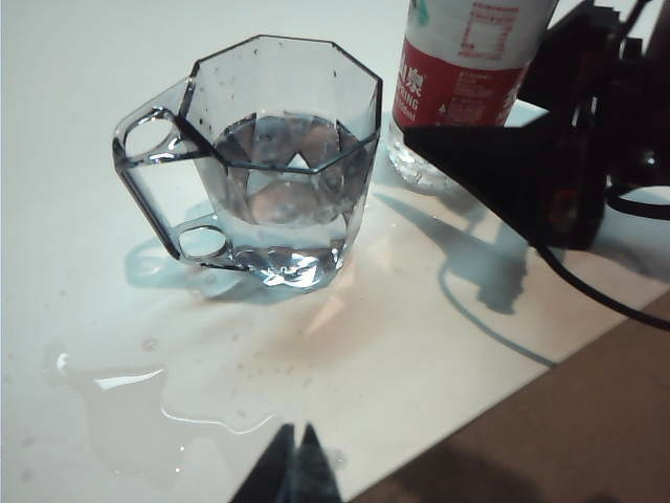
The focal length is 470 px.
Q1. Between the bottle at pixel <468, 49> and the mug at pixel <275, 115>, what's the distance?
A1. 94 mm

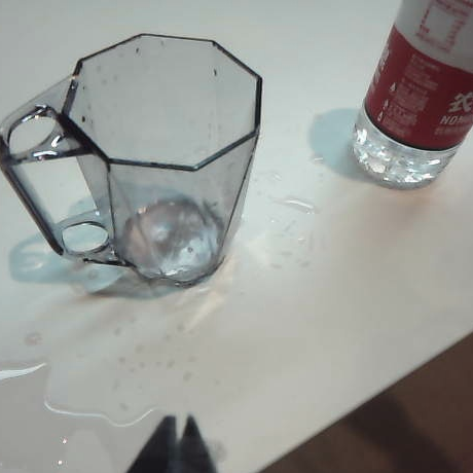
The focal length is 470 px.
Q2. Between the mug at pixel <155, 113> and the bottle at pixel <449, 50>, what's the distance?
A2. 145 mm

